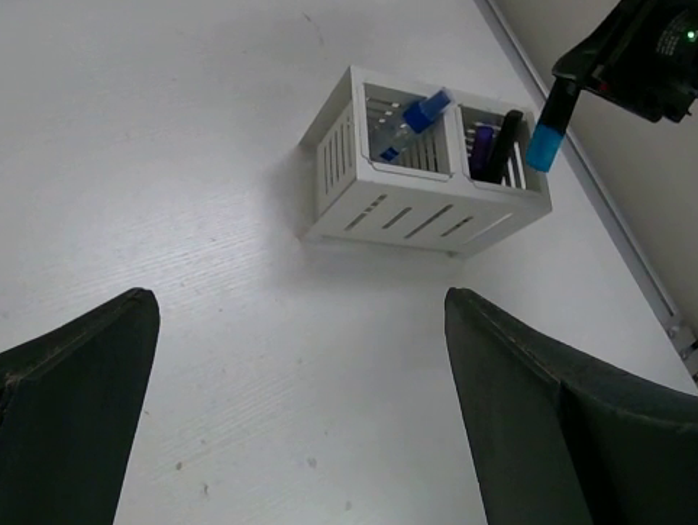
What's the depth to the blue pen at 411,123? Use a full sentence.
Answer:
The camera depth at the blue pen at 411,123 is 48.1 centimetres.
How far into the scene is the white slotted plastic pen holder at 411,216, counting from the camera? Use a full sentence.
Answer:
The distance from the camera to the white slotted plastic pen holder at 411,216 is 49.4 centimetres.
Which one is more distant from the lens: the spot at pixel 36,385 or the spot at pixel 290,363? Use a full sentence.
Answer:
Of the spot at pixel 36,385 and the spot at pixel 290,363, the one farther from the camera is the spot at pixel 290,363.
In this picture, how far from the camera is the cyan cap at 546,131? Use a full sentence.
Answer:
Measured from the camera, the cyan cap at 546,131 is 46.6 centimetres away.
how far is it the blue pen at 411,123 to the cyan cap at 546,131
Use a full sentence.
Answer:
Measured point to point, the blue pen at 411,123 and the cyan cap at 546,131 are 11.0 centimetres apart.
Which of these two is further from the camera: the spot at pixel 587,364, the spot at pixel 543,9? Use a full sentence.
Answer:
Between the spot at pixel 587,364 and the spot at pixel 543,9, the more distant from the lens is the spot at pixel 543,9.
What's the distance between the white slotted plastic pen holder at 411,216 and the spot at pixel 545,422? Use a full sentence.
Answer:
Taking depth into account, the white slotted plastic pen holder at 411,216 and the spot at pixel 545,422 are 41.4 centimetres apart.
